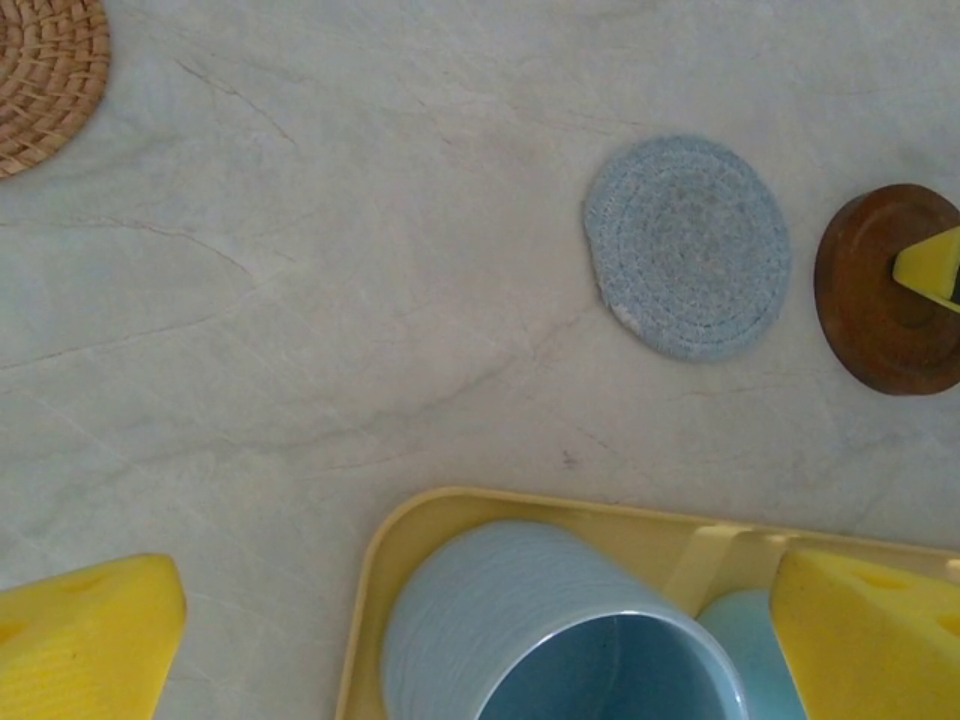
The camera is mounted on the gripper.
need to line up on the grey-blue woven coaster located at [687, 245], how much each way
Right 0.10 m and up 0.00 m

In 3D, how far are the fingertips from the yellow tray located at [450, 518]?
~0.14 m

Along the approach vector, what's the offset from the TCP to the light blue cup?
~0.04 m

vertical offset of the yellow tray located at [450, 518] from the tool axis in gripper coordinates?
Down 0.08 m

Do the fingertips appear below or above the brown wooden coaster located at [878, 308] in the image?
Below

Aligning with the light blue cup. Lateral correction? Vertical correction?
Right 0.02 m and down 0.06 m

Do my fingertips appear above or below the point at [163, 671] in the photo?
Above

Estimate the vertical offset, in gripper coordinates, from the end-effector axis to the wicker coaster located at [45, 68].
Up 0.08 m

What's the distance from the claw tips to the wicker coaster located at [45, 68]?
~0.23 m

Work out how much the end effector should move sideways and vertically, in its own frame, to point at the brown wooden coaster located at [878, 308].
Right 0.20 m and down 0.03 m

